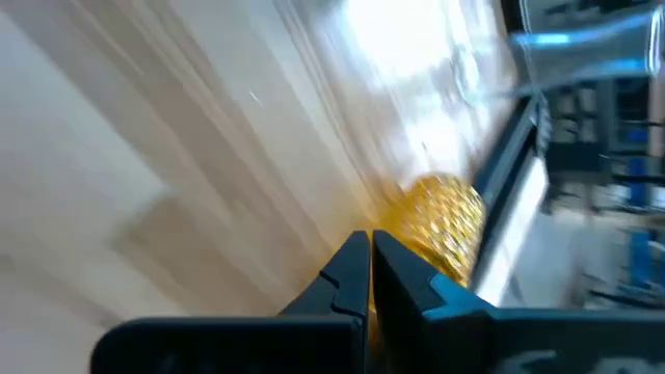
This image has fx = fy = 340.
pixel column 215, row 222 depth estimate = 169 mm
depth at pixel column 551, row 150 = 3067 mm
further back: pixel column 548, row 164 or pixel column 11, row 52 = pixel column 548, row 164
